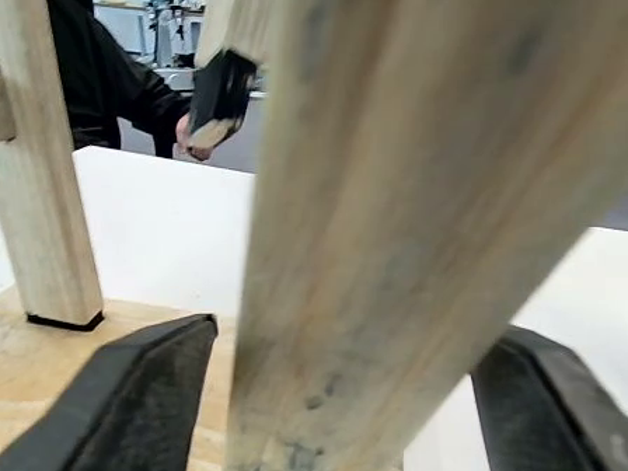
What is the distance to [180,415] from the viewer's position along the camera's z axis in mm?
75

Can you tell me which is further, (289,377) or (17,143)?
(17,143)

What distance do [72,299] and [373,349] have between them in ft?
0.722

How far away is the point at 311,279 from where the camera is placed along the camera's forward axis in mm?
66

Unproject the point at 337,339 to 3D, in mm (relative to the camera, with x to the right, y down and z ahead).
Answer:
(4, 18, 71)

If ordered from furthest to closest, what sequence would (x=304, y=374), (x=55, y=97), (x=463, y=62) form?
(x=55, y=97)
(x=304, y=374)
(x=463, y=62)

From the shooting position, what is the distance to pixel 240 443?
0.094m

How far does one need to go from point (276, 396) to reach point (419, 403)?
28 mm

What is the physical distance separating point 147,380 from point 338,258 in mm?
36

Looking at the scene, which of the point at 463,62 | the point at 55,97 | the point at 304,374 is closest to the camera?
the point at 463,62

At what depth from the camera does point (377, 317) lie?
67 millimetres

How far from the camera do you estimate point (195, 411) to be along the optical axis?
0.263 ft

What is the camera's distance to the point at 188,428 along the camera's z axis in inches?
3.06

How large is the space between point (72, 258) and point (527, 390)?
23.2 centimetres

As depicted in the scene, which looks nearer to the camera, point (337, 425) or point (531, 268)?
point (531, 268)

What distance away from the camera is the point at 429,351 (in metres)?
0.069

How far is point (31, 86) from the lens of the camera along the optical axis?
19.4 centimetres

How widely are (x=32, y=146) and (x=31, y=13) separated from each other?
5.4 centimetres

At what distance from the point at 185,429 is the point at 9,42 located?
0.188 metres

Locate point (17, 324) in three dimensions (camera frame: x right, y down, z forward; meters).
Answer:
(-0.171, 0.052, 0.247)

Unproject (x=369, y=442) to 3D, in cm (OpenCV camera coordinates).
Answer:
(1.2, 4.3, 8.4)

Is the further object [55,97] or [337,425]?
[55,97]

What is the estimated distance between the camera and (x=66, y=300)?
0.237m
